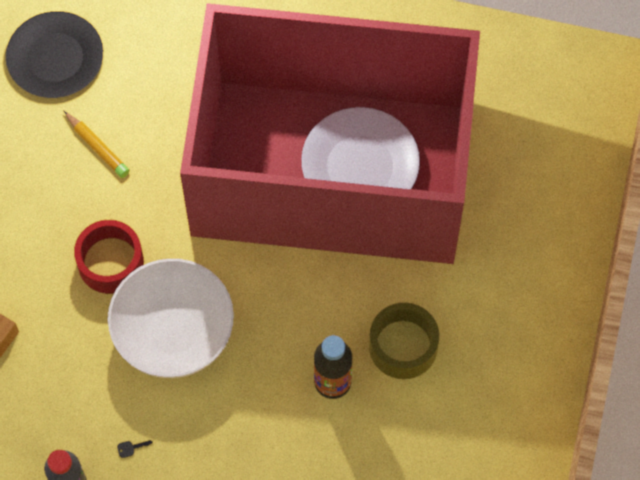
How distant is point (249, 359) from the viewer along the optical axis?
8.909 feet

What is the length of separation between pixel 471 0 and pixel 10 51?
4.216 ft

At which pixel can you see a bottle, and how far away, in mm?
[63, 466], 2537 mm

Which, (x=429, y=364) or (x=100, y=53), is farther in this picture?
(x=100, y=53)

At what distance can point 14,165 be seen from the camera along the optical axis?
282.9 centimetres

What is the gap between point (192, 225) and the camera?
2.747 m

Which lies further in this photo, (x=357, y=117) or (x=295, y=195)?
(x=357, y=117)

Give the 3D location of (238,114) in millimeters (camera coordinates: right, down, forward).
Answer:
(-120, -185, 2857)

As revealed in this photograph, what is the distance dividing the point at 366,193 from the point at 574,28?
533 mm

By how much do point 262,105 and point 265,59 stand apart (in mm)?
95

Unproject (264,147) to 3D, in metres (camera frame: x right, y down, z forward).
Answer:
(-0.081, -0.135, 2.837)

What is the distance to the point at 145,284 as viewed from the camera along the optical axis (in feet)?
8.952

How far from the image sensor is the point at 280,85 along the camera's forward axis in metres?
2.862

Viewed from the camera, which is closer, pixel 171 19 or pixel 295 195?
pixel 295 195

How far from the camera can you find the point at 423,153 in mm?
2833

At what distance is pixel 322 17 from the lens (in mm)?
2672

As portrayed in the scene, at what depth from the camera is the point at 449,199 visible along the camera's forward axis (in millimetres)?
2568

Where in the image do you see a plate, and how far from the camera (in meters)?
(54, 54), 2.894 meters

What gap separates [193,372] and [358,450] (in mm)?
251
